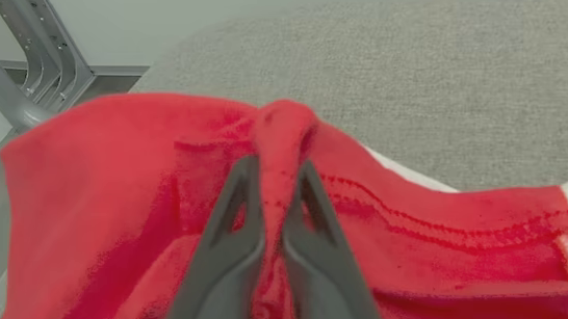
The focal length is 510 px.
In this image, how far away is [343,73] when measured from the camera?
0.240 m

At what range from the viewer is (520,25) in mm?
237

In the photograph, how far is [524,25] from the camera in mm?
237

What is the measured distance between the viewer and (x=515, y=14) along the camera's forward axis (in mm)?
244

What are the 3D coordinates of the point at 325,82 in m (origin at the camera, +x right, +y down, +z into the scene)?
(0.019, -0.036, 0.240)

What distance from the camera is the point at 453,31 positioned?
9.64 inches

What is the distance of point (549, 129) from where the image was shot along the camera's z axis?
0.631ft

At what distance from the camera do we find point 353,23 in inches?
10.58

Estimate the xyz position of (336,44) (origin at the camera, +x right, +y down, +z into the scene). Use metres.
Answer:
(0.027, -0.058, 0.260)

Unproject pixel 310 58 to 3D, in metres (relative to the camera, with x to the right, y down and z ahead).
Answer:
(0.013, -0.050, 0.256)

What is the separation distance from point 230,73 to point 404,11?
9.5 cm

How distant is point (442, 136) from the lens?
0.200 meters

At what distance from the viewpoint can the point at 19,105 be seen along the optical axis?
2.343 feet

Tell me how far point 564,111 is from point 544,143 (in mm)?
19

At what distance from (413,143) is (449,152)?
1.4 cm
